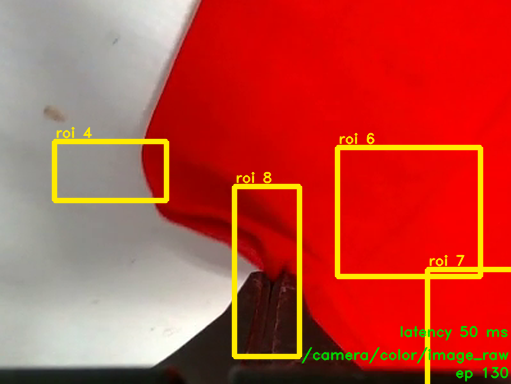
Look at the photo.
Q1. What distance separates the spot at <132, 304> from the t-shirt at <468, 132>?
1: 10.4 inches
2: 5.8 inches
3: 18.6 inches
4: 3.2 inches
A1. 2

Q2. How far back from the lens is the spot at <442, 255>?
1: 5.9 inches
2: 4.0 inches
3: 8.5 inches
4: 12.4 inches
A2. 3

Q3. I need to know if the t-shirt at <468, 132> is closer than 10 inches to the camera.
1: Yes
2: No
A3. 1

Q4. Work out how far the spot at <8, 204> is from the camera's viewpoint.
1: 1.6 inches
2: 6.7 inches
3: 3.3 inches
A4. 2

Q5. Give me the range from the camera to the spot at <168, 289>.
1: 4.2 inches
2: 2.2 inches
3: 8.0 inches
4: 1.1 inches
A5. 3

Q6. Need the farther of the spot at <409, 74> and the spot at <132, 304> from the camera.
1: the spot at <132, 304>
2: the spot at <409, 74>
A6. 1

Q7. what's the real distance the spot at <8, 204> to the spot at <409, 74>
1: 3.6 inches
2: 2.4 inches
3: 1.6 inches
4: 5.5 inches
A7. 4

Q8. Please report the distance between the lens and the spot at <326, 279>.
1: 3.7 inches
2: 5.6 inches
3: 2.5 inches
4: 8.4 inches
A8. 4

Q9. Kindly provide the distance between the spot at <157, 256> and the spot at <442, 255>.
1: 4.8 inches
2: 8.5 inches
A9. 1

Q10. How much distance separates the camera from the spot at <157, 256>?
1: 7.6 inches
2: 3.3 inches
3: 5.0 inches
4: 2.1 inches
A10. 1

